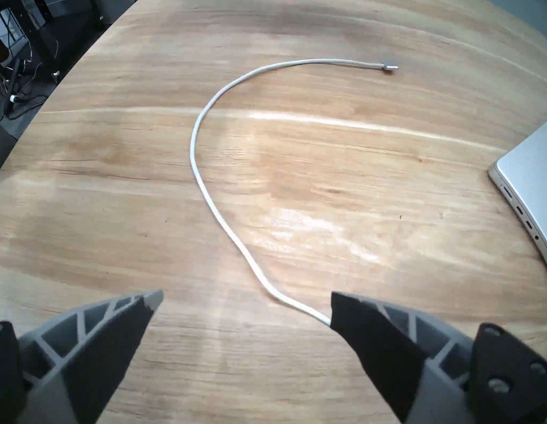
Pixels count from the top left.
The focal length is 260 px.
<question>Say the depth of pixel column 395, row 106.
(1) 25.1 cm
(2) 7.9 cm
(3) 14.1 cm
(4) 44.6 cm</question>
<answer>1</answer>
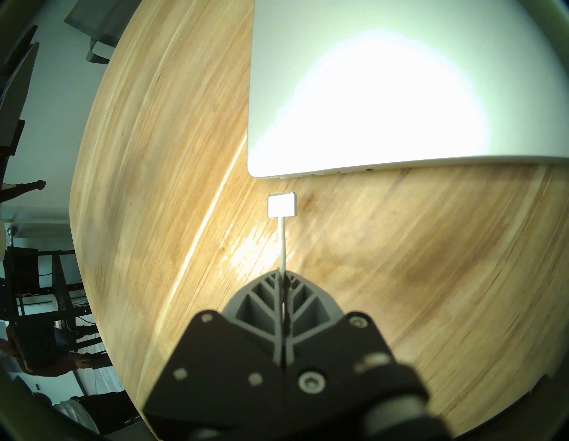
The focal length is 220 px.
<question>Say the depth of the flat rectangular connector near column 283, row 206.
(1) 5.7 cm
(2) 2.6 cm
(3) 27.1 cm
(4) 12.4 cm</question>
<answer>4</answer>
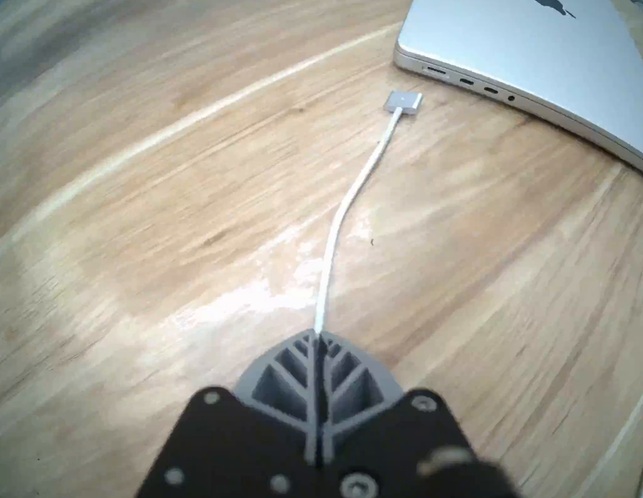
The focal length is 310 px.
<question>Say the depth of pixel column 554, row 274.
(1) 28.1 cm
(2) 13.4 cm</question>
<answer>2</answer>
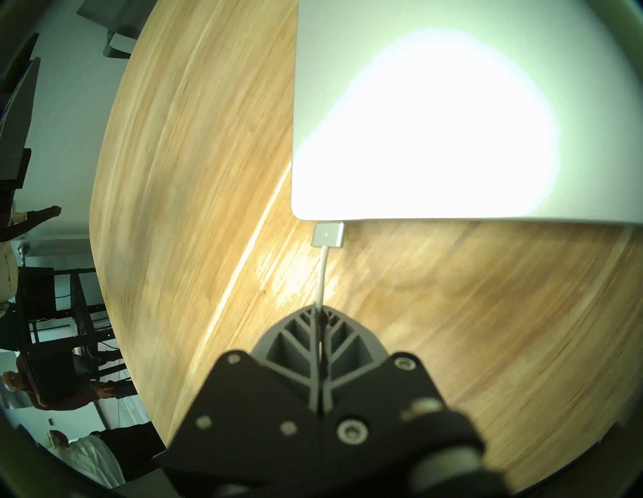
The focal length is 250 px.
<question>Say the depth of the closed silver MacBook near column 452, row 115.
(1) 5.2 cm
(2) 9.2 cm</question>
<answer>2</answer>
